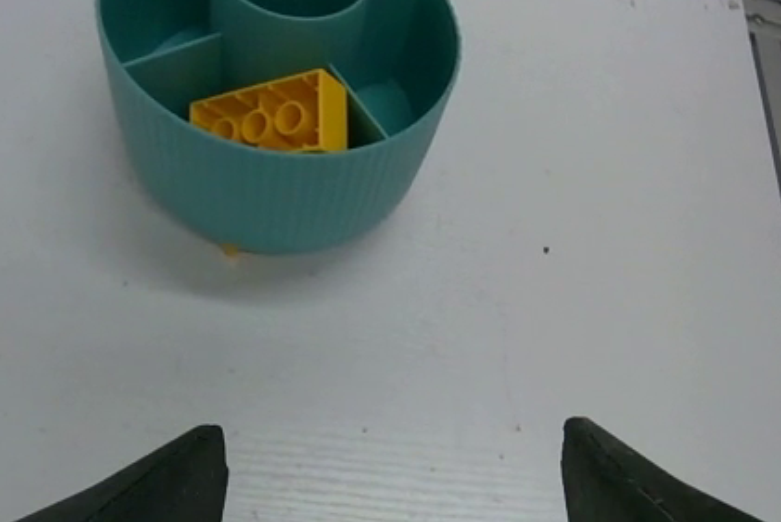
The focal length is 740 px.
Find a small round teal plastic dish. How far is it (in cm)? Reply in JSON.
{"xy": [232, 21], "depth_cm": 27.4}
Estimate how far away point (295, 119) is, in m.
0.285
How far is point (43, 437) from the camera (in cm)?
29.9
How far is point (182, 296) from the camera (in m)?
0.340
